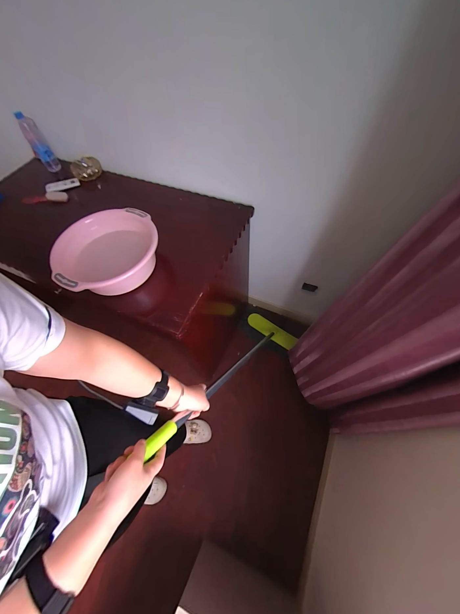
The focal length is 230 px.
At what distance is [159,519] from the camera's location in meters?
1.042

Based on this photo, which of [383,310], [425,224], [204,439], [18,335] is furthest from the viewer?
[204,439]

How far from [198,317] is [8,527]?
1.266 m

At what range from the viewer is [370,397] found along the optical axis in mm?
768

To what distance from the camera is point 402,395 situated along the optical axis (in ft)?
2.005

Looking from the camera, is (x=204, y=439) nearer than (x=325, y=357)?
No

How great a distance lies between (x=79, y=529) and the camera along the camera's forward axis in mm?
291

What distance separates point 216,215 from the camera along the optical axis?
36.48 inches

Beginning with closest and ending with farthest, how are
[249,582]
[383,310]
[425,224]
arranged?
[425,224] → [383,310] → [249,582]

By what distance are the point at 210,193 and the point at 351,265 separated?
26.86 inches

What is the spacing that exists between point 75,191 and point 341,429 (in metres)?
1.681

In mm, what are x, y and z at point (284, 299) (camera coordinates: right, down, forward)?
(320, -42, 1352)

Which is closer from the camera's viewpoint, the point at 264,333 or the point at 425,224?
the point at 425,224

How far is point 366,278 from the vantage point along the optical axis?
1.951 feet

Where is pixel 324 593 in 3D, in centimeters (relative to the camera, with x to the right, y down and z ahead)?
(30.8, 93.1, 74.8)

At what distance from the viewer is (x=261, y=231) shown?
3.401 feet

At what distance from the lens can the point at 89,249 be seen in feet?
2.593

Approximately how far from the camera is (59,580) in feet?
0.852

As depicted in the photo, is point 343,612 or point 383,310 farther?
point 343,612

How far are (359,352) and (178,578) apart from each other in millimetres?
1155

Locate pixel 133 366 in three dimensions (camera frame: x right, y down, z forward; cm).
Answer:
(-18.1, 11.2, 43.2)

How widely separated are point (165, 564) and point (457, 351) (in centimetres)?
132.0

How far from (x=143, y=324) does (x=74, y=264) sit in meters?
0.376
